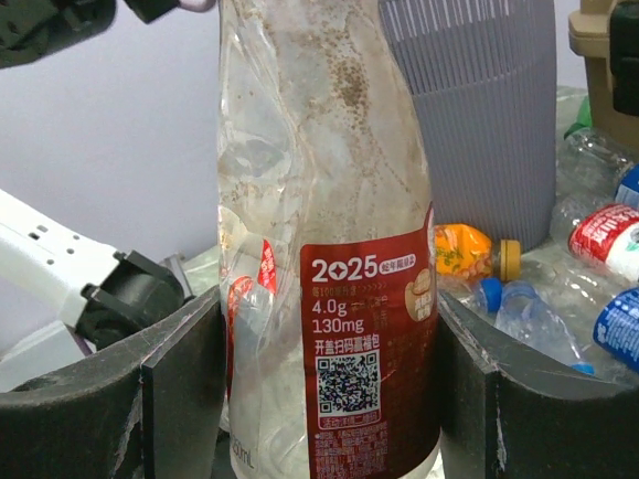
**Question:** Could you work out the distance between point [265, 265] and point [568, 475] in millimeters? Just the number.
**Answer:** 66

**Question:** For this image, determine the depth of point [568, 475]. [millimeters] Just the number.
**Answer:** 54

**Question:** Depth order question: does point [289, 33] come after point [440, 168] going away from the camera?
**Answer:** No

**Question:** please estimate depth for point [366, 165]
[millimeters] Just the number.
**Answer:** 94

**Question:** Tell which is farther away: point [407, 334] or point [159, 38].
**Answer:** point [159, 38]

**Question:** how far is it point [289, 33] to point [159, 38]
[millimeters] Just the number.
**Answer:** 631

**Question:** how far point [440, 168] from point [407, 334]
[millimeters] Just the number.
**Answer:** 376

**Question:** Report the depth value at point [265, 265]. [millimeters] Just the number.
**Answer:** 101

